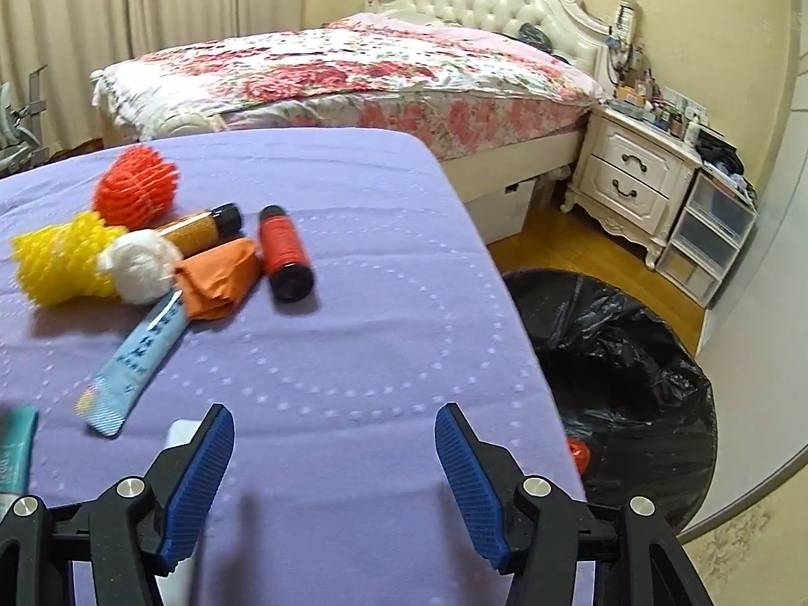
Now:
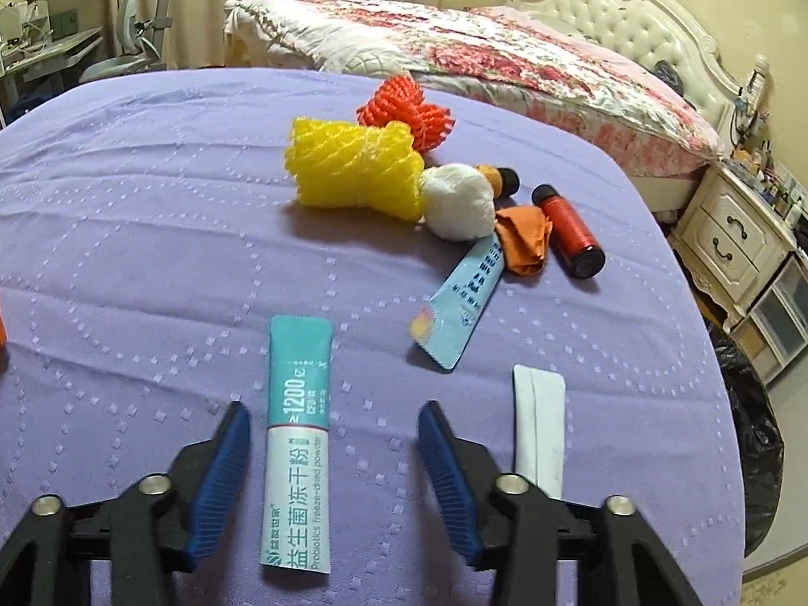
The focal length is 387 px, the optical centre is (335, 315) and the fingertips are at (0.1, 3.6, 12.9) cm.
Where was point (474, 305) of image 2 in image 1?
[138, 369]
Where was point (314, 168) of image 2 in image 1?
[29, 277]
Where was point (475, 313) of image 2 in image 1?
[139, 377]
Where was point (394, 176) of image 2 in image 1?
[76, 266]
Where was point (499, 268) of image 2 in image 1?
[179, 322]
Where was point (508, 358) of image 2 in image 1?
[170, 415]
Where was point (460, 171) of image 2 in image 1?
[120, 243]
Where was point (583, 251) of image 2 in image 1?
[283, 271]
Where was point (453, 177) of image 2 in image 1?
[112, 252]
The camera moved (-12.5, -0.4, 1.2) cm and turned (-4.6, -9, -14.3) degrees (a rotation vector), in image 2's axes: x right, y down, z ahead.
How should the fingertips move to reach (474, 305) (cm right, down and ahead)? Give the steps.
In image 1: (138, 369)
Lens distortion: too large to triangulate
Depth ≈ 15.8 cm
Right of the camera ≈ 5.9 cm
Down from the camera ≈ -0.4 cm
From the fingertips = (right, down, depth) − fingertips = (5.9, -0.4, 15.8) − (0.1, 3.6, 12.9) = (5.8, -4.0, 2.9) cm
Is that point where the fingertips would close? no
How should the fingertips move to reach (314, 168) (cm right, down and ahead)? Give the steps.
In image 1: (29, 277)
Lens distortion: too large to triangulate
Depth ≈ 17.9 cm
Right of the camera ≈ -1.1 cm
Down from the camera ≈ -7.2 cm
From the fingertips = (right, down, depth) − fingertips = (-1.1, -7.2, 17.9) − (0.1, 3.6, 12.9) = (-1.2, -10.8, 5.0) cm
Is that point where the fingertips would close? no
